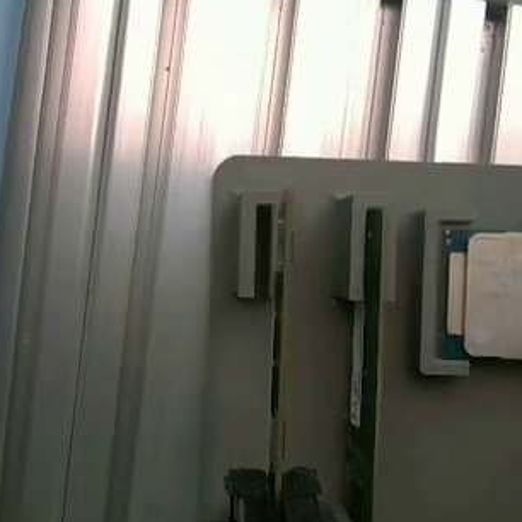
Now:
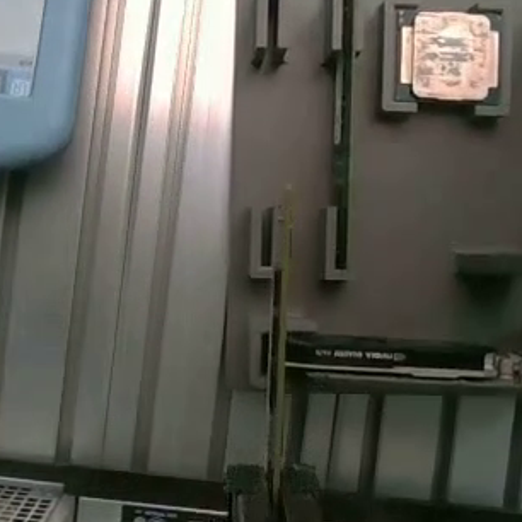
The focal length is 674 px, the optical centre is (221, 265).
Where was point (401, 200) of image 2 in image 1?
[443, 485]
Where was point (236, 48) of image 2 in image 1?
[212, 268]
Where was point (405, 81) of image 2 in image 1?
[453, 331]
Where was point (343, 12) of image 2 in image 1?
[366, 242]
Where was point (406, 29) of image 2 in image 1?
[456, 257]
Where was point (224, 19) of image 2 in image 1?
[195, 227]
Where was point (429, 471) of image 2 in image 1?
out of view
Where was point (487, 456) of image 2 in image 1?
out of view
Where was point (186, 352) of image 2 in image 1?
out of view
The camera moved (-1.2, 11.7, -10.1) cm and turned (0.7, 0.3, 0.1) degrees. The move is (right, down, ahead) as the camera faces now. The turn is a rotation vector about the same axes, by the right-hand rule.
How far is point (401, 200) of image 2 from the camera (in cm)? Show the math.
In image 1: (443, 485)
Lens distortion: small
Corrected for the turn = (443, 485) rotated by (-0.7, -0.3, -0.1) degrees = (440, 493)
Disparity in y = 493 − 200 = 293 px
Pixels from centre = 493 − 265 = 228 px
Depth = (focal length × move down − pixels from centre × move ahead) / disparity = (674 × 11.7 − 228 × (-10.1)) / 293 = (7885.8 − (-2302.8)) / 293 = 10188.6 / 293 = 34.8 cm
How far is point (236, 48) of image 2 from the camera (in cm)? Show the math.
In image 1: (212, 268)
Lens distortion: small
Corrected for the turn = (212, 268) rotated by (-0.7, -0.3, -0.1) degrees = (208, 276)
Disparity in y = 276 − 48 = 228 px
Pixels from centre = 276 − 265 = 11 px
Depth = (focal length × move down − pixels from centre × move ahead) / disparity = (674 × 11.7 − 11 × (-10.1)) / 228 = (7885.8 − (-111.1)) / 228 = 7996.9 / 228 = 35.1 cm
